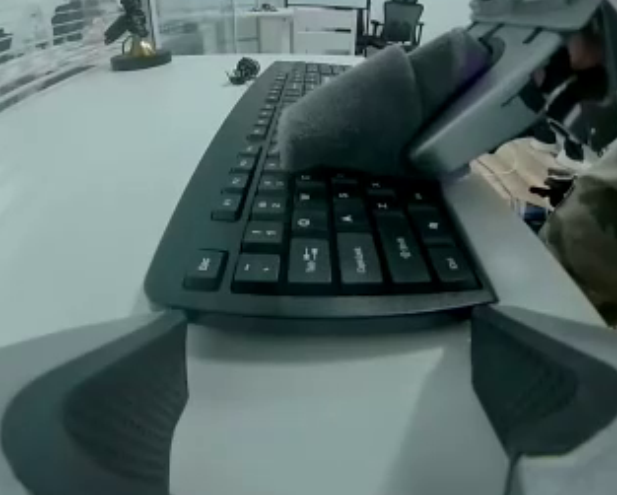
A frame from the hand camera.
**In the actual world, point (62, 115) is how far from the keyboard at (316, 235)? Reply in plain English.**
398 millimetres

